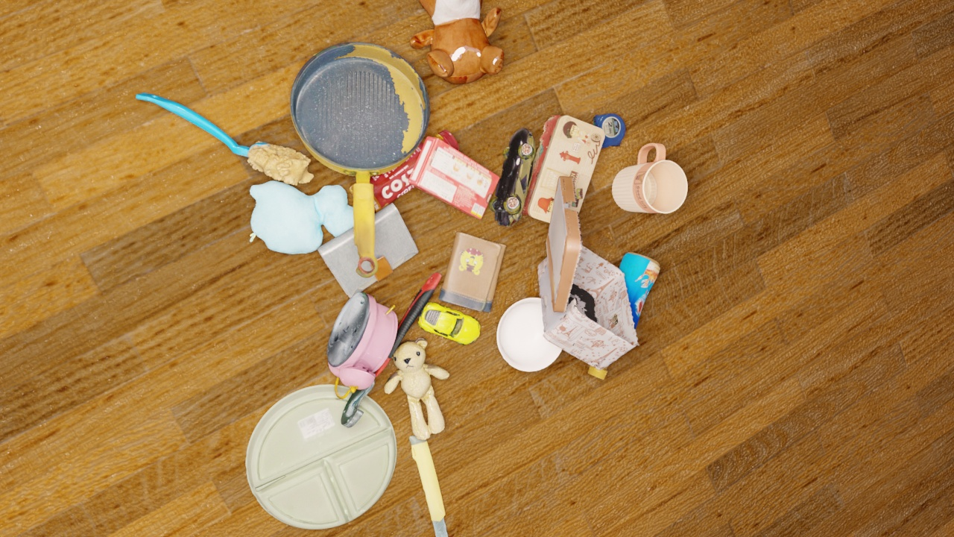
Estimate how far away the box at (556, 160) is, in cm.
110.8
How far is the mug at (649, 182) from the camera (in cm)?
113.2
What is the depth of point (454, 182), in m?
1.026
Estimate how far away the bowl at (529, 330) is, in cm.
111.2
